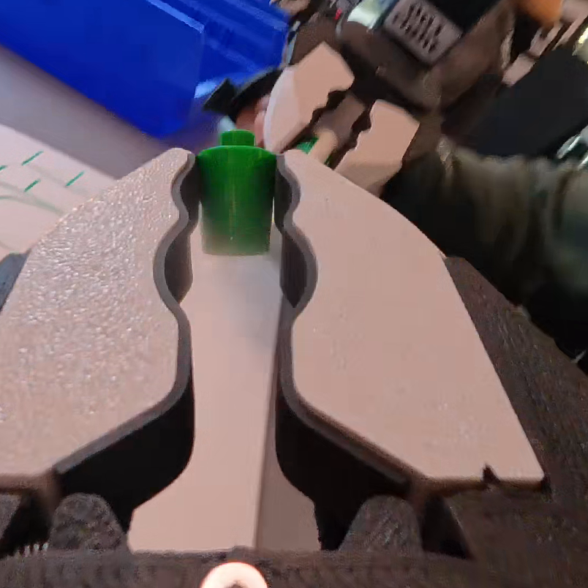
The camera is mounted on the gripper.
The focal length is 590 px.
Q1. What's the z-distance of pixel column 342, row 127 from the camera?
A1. Depth: 12.7 inches.

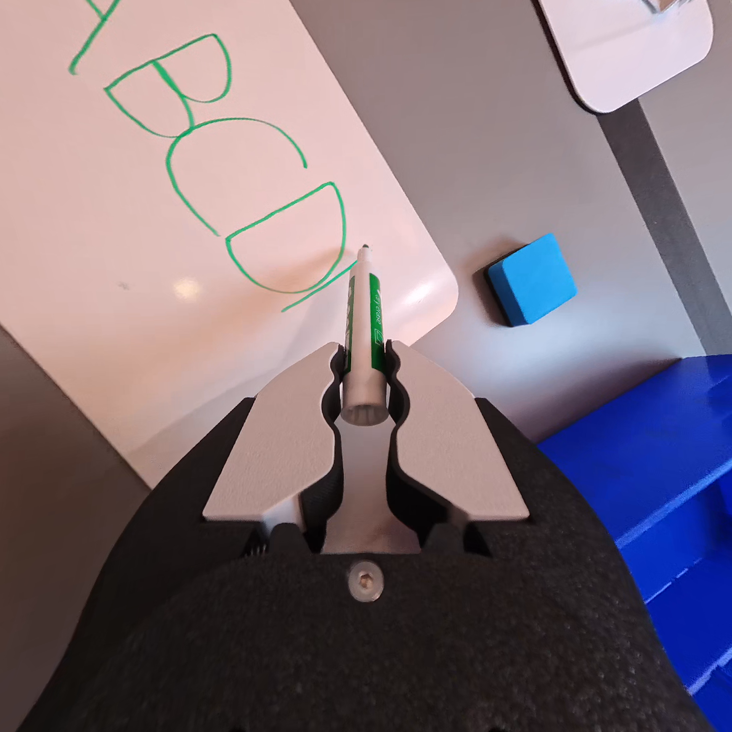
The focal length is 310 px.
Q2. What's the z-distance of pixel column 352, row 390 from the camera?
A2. Depth: 4.4 inches.

